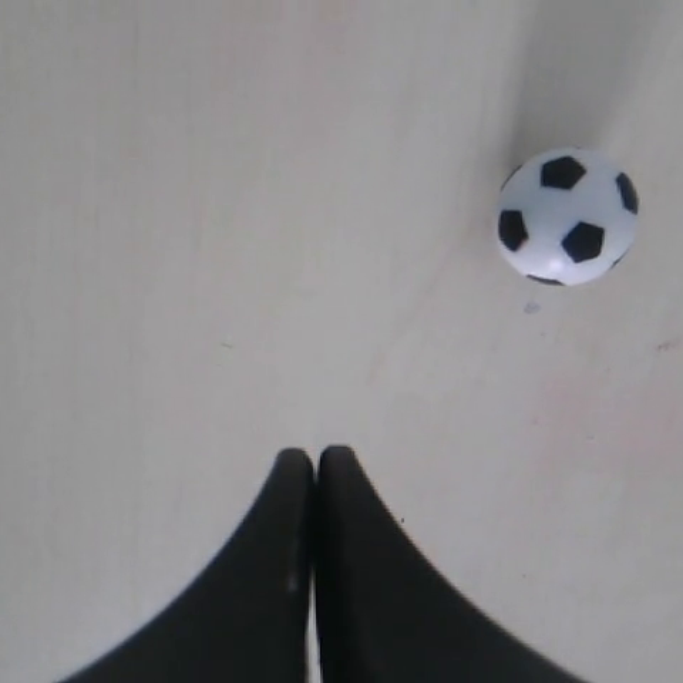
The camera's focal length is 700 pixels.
Give the lateral move that would center the gripper on the soccer ball.
(a) left 5.9 centimeters (b) right 5.9 centimeters
(b) right 5.9 centimeters

Measured only along the gripper's pointing direction, how far away from the fingertips is the soccer ball?
(a) 6.4 centimeters (b) 13.9 centimeters
(a) 6.4 centimeters

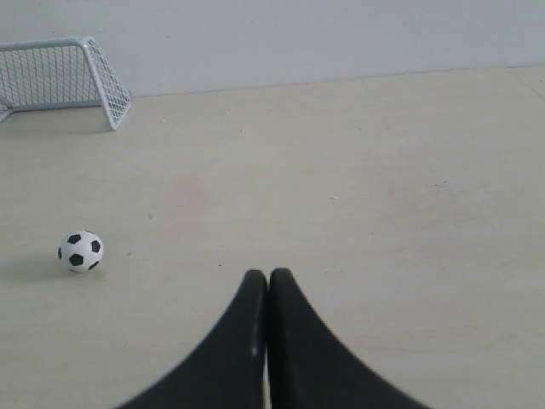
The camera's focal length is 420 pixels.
Give the lateral move that would center the gripper on the ball.
(a) right 15.7 centimeters (b) left 15.7 centimeters
(b) left 15.7 centimeters

Measured only along the gripper's pointing direction, how far away from the fingertips is the ball?
(a) 21.2 centimeters (b) 45.1 centimeters
(a) 21.2 centimeters

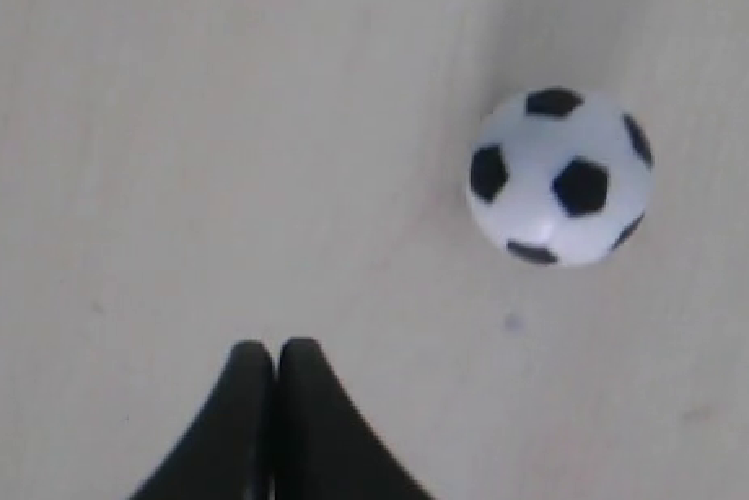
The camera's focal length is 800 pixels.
Give the lateral move that would center the gripper on the ball.
(a) left 5.1 centimeters (b) right 5.1 centimeters
(b) right 5.1 centimeters

Measured only along the gripper's pointing direction, how far away from the fingertips is the ball?
(a) 1.8 centimeters (b) 14.8 centimeters (c) 7.3 centimeters (d) 3.6 centimeters
(d) 3.6 centimeters

